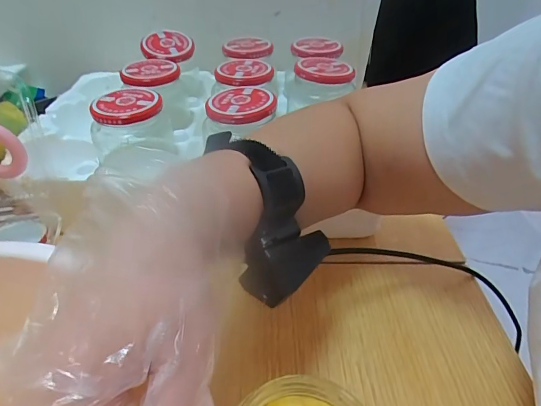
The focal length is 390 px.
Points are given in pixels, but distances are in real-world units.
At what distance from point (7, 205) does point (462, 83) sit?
41.0cm

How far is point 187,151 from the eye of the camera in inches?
18.42

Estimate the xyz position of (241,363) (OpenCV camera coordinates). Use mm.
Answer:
(-24, 130, 313)

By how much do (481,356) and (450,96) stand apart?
21.2 cm

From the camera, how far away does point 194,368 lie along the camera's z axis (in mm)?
153

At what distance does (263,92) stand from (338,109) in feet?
0.39

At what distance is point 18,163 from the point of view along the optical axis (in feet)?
1.28

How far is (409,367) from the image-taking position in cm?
31.7

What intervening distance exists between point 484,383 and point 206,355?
0.847 feet

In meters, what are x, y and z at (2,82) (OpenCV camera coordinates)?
(-0.421, -0.189, 0.588)

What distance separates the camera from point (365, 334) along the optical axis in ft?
1.12

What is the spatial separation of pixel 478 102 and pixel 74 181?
354 mm

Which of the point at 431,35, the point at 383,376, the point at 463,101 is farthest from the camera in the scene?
the point at 431,35

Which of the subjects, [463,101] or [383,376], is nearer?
[463,101]

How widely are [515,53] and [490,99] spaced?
28mm

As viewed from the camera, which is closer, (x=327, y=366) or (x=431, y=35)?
(x=327, y=366)

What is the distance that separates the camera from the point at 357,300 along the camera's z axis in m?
0.37

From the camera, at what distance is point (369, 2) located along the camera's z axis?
0.85m

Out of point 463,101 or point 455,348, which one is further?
point 455,348

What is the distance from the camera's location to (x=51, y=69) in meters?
0.74

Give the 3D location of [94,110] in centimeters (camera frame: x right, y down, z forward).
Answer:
(-17.5, -9.2, 37.7)

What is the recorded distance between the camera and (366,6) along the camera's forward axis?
33.60 inches

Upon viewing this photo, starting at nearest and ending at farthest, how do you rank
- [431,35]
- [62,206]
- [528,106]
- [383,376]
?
[528,106]
[383,376]
[62,206]
[431,35]
